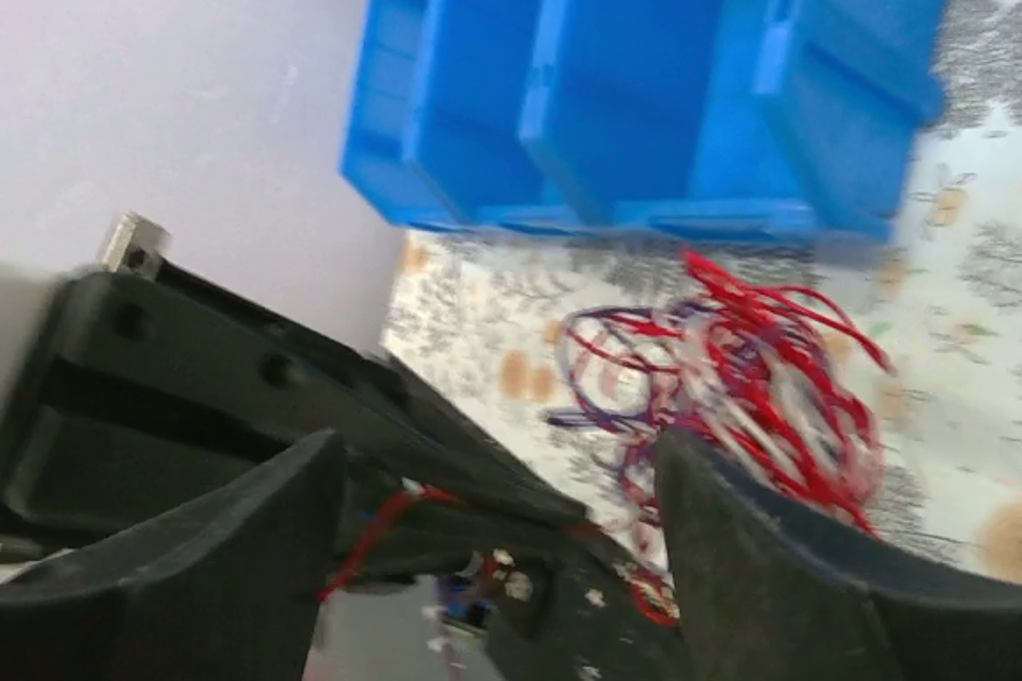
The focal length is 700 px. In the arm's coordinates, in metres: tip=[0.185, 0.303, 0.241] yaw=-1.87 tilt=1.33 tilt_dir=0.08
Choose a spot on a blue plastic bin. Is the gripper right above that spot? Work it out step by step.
Blue plastic bin: at (699, 83)
Spot straight below the gripper: (981, 484)
Error right in the picture: about -0.104 m
Error up in the picture: about 0.235 m
Picture right, in the arm's axes = (cos(yaw), sin(yaw)) = (cos(-1.87), sin(-1.87)) = (-0.295, -0.956)
Picture up, in the arm's axes = (-sin(yaw), cos(yaw)) = (0.956, -0.295)
Move = error right * picture right + error up * picture up = -0.104 * (-0.295, -0.956) + 0.235 * (0.956, -0.295) = (0.255, 0.030) m
New position = tip + move = (0.185, 0.303) + (0.255, 0.030) = (0.440, 0.333) m
Distance to move = sqrt(0.255^2 + 0.030^2) = 0.257 m
Lined up (within 0.02 m)? 0.257 >= 0.02, so no
